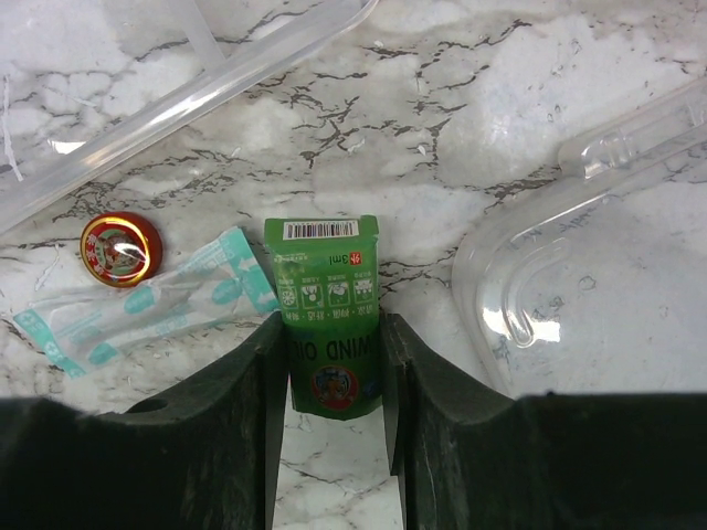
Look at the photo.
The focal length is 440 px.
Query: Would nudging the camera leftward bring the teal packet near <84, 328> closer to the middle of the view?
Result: yes
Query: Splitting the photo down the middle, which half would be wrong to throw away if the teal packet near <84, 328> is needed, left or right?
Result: left
